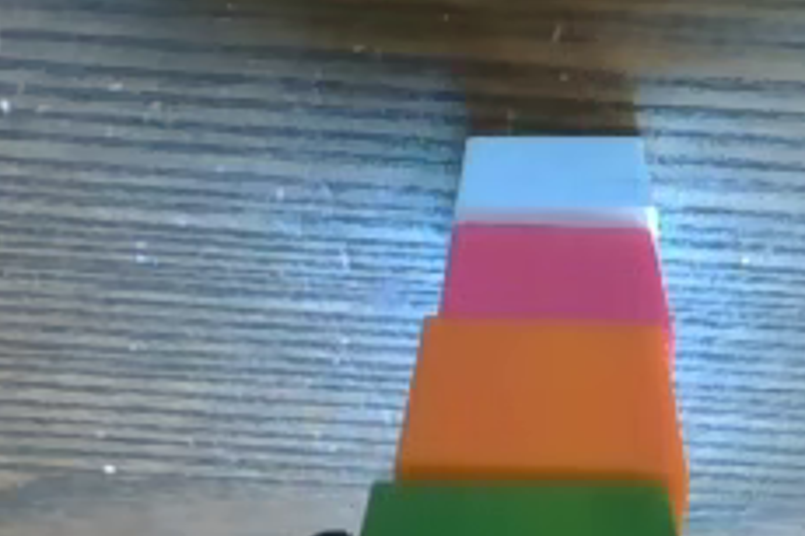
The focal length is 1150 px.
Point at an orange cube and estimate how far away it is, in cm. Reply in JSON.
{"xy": [540, 394], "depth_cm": 10.9}
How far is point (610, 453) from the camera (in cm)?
10.0
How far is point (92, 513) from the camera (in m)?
0.20
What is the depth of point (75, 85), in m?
0.17
